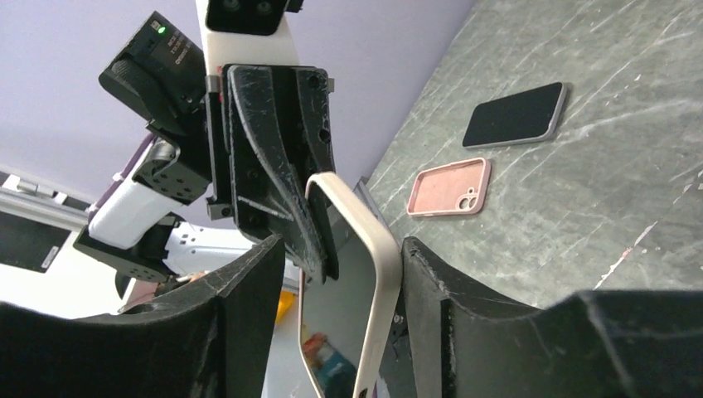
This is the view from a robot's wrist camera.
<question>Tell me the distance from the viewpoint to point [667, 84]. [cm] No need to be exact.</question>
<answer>about 31 cm</answer>
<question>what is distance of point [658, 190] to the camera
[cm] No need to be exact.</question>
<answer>about 28 cm</answer>
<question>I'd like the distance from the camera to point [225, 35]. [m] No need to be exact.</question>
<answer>about 0.20 m</answer>
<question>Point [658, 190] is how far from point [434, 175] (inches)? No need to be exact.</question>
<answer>about 12 in</answer>
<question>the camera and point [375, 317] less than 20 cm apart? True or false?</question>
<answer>true</answer>
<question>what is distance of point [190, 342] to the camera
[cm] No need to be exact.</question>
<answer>about 7 cm</answer>
